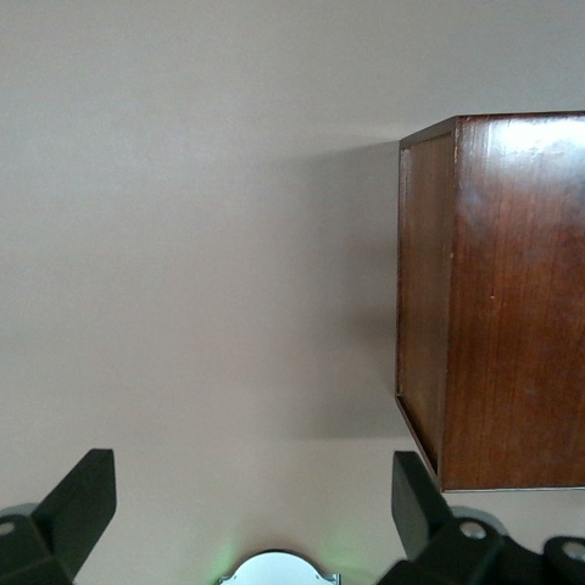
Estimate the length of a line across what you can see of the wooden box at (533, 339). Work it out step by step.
True size: about 33.8 cm
Endpoints: (533, 115), (533, 486)
Apparent size = 486 - 115 = 371 px
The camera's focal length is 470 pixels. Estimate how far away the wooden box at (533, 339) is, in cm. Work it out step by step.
Depth = focal length * true size / apparent size = 470 * 33.8 / 371 = 42.8 cm
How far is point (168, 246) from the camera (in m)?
0.62
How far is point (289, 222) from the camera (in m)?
0.61
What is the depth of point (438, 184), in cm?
43.6
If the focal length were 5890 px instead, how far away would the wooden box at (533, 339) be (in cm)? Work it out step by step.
Depth = focal length * true size / apparent size = 5890 * 33.8 / 371 = 536.6 cm
